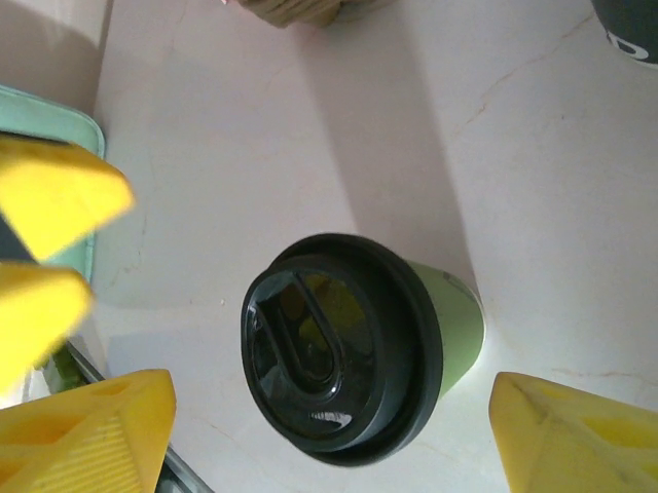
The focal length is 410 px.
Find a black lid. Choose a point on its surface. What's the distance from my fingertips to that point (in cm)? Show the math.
Where the fingertips would meet: at (332, 390), depth: about 9.4 cm
Black lid: at (341, 326), depth: about 14.1 cm
Ahead = object depth - fingertip depth = 14.1 - 9.4 = 4.7 cm
Right of the fingertips: about 0.4 cm
Down from the fingertips: about -0.6 cm
Distance = sqrt(ahead^2 + right^2 + down^2) = sqrt(4.7^2 + 0.4^2 + (-0.6)^2) = 4.8 cm
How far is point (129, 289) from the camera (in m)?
0.472
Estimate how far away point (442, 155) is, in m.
0.249
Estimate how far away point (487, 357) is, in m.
0.225
